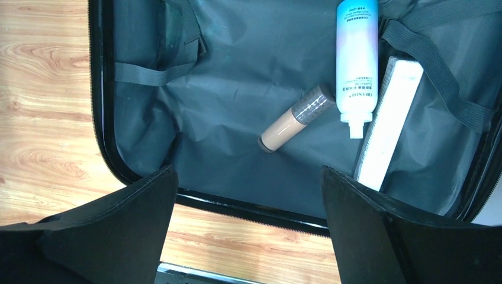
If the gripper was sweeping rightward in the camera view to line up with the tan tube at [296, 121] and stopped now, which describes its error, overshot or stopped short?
stopped short
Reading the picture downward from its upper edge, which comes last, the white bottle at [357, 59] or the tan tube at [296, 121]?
the tan tube
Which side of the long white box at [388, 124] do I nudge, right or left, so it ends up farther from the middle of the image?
left
